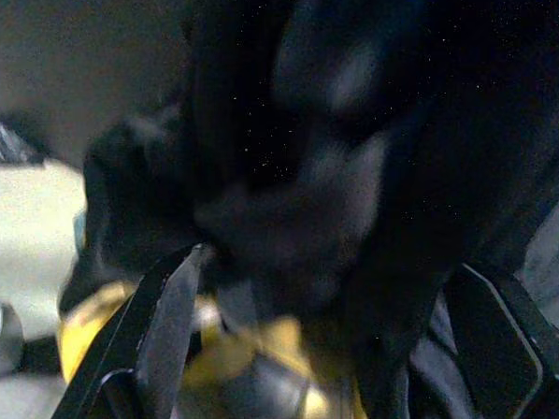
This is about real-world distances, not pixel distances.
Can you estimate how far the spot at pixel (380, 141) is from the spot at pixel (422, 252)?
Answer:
~2.7 cm
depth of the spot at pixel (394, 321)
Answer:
~9.5 cm
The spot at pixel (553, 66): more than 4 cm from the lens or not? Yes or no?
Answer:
Yes
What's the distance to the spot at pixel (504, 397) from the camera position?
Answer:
~7.6 cm
